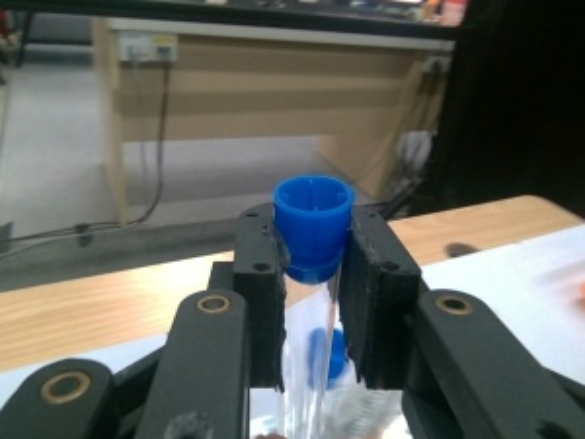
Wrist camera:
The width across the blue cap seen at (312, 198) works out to 0.016 m.
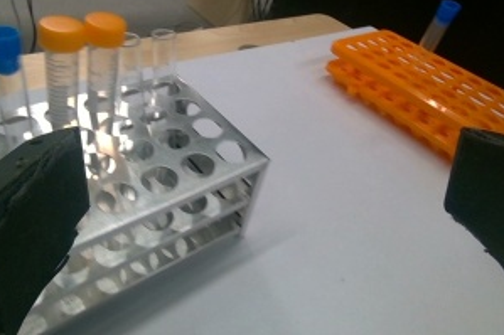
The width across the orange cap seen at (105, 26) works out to 0.020 m.
